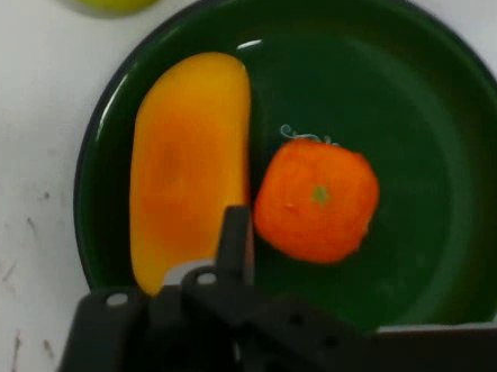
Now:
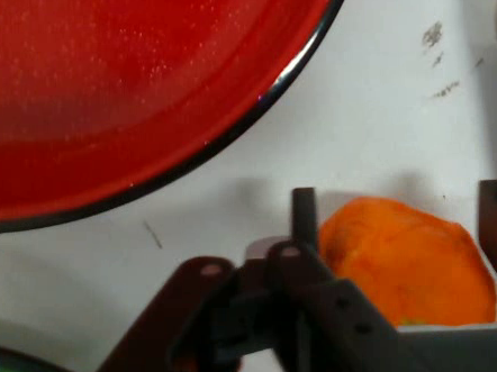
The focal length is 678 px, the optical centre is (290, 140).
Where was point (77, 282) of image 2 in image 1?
[436, 1]
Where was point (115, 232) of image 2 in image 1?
out of view
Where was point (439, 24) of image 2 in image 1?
out of view
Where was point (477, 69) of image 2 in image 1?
out of view
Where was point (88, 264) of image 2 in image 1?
out of view
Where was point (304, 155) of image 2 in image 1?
out of view
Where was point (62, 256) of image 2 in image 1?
out of view
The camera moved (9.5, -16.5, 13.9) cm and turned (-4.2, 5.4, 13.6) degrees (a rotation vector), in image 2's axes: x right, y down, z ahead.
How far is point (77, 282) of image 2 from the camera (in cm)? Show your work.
Match in image 1: (436, 1)
Lens distortion: small
Without the rotation = (436, 1) rotated by (4.2, -5.4, -13.6) degrees = (330, -72)
Shift in y = -72 - 282 = -354 px
Pixels from centre = -72 - 140 = -212 px
Depth = (focal length * move down - pixels from centre * move ahead) / shift = (678 * (-16.5) - (-212) * 13.9) / (-354) = (-11187 - (-2946.8)) / (-354) = -8240.2 / (-354) = 23.3 cm
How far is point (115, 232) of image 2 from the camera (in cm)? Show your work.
Match in image 1: out of view, so can't triangulate
Estimated depth ≈ 23.6 cm
